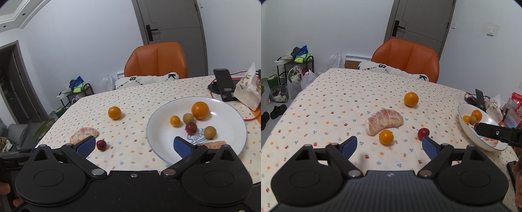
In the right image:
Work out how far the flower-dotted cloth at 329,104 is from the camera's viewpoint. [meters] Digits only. 0.259
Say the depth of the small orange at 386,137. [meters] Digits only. 0.198
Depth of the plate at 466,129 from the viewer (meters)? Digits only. 0.246
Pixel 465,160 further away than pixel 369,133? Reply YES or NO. NO
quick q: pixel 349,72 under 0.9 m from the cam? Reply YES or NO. YES
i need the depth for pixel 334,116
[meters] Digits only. 0.233
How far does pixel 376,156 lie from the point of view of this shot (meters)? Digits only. 0.184
